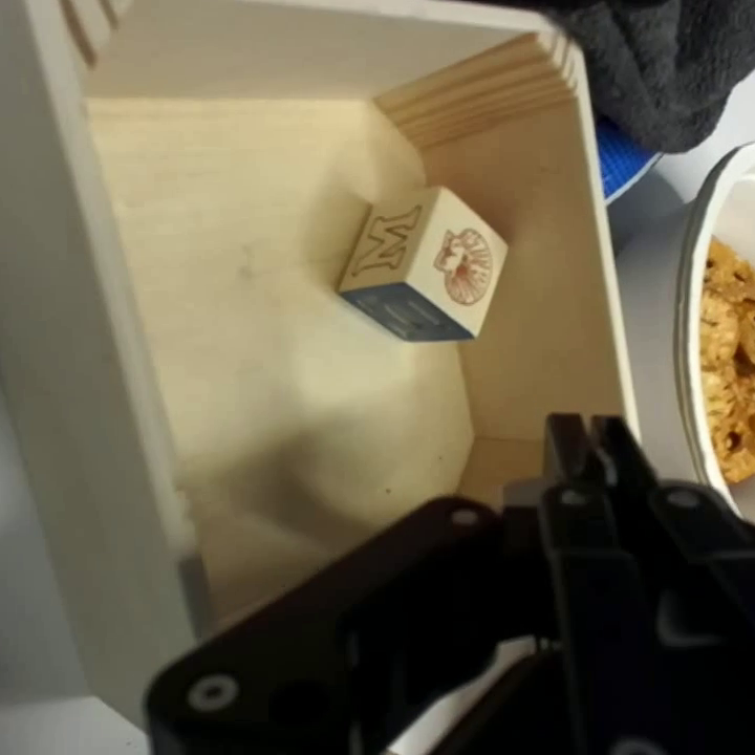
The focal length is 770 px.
Could you tell me the width of the letter block? Tell me briefly. Answer: Just about 41 mm.
Estimate, in the real 3D scene, the distance from the wooden box at column 122, row 346 to the letter block at column 419, row 266. Tell me briefly. Answer: 93 mm
